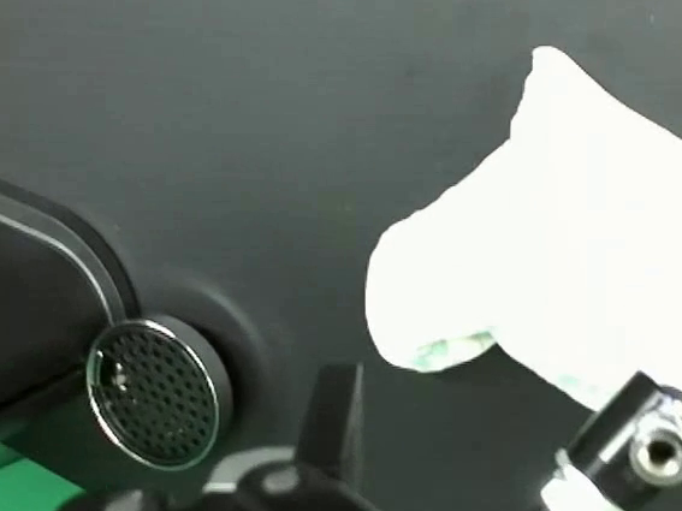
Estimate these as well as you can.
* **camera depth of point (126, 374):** 0.522 m.
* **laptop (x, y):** Laptop not found.
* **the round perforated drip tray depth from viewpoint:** 0.512 m.
